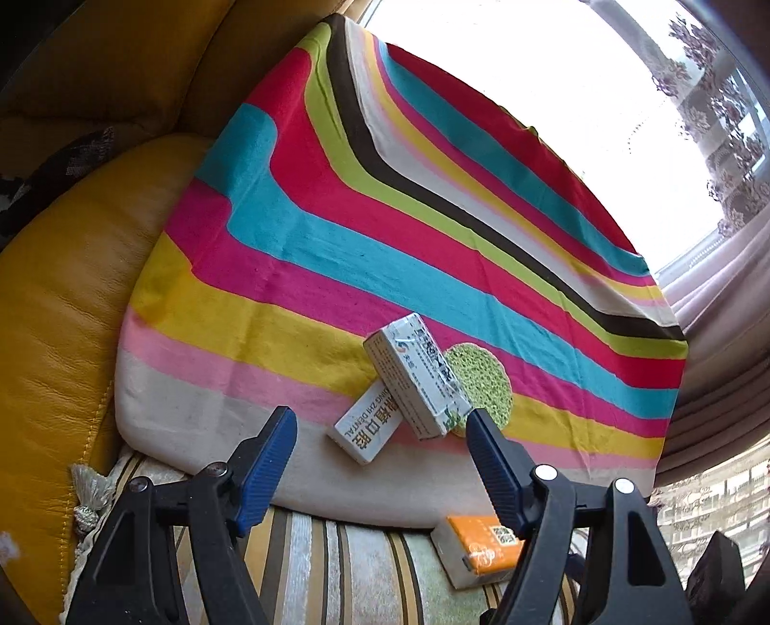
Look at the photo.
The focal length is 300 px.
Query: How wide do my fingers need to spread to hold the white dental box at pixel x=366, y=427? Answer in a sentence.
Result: The real-world width of the white dental box at pixel x=366, y=427 is close to 2.9 centimetres.
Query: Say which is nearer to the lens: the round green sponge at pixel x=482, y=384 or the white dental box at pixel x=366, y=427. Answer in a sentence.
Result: Of the round green sponge at pixel x=482, y=384 and the white dental box at pixel x=366, y=427, the lower depth value goes to the white dental box.
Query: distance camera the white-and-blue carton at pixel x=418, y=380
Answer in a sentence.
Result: Seen from the camera, the white-and-blue carton at pixel x=418, y=380 lies at a depth of 16.6 centimetres.
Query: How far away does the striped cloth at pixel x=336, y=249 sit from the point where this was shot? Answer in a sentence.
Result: From where the picture was taken, the striped cloth at pixel x=336, y=249 is about 23.9 centimetres away.
